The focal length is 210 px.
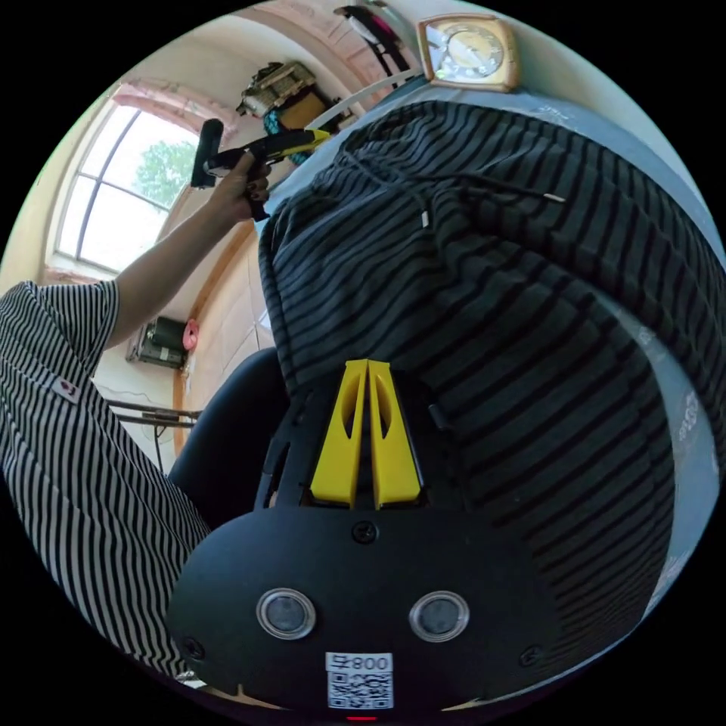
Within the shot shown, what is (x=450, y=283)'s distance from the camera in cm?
16.7

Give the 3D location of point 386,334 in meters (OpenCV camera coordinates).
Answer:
(0.018, -0.033, 0.199)

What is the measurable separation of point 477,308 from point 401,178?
24.5 centimetres

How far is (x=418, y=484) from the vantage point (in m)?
0.062

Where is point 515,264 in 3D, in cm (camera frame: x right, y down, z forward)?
(12.8, -9.1, 14.3)

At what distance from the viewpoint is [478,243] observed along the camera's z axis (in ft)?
0.496

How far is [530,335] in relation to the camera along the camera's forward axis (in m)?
0.129

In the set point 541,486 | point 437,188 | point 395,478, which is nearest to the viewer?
point 395,478

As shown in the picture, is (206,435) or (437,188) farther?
(206,435)

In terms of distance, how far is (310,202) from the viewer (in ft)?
1.026

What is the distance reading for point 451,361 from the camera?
165 mm

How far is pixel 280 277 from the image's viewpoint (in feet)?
1.065

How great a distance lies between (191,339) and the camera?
2386 mm

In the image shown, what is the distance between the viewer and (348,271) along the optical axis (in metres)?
0.241

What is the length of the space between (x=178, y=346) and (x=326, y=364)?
144.13 inches

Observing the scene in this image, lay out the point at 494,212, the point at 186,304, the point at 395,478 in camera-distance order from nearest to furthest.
the point at 395,478
the point at 494,212
the point at 186,304

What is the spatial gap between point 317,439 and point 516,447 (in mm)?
149

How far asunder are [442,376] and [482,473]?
0.086 m

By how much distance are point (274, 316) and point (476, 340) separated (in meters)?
0.269

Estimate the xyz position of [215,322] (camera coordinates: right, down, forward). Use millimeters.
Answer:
(-1695, -526, 2006)

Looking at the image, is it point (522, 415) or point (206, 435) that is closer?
point (522, 415)

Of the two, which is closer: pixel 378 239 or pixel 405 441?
pixel 405 441

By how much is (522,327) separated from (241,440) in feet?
1.145
